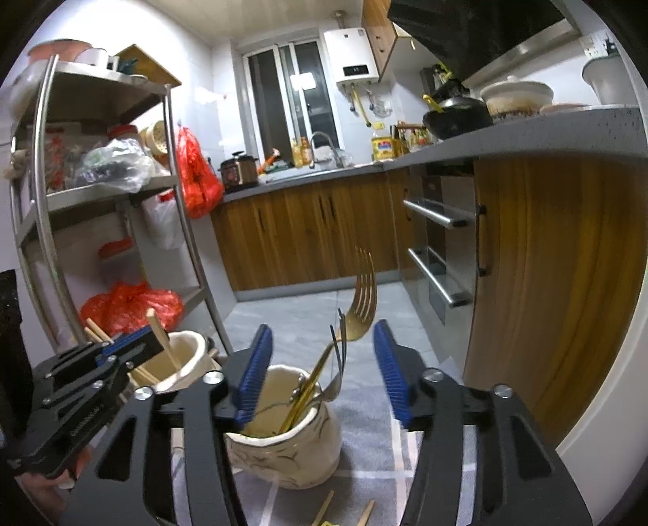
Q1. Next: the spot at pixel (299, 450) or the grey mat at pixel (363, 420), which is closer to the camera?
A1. The spot at pixel (299, 450)

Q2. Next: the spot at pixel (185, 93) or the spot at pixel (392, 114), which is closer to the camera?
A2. The spot at pixel (185, 93)

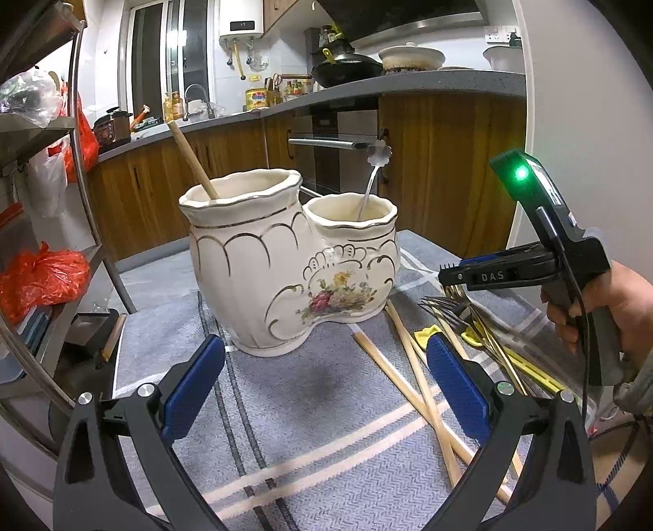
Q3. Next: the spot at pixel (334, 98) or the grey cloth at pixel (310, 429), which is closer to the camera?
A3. The grey cloth at pixel (310, 429)

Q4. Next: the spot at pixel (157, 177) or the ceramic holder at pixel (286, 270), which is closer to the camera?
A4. The ceramic holder at pixel (286, 270)

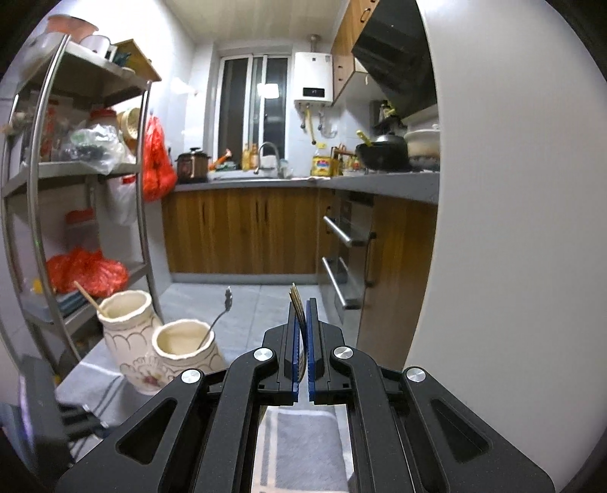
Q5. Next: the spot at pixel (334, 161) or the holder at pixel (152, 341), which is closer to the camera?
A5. The holder at pixel (152, 341)

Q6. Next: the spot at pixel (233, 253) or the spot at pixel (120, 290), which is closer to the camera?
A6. The spot at pixel (120, 290)

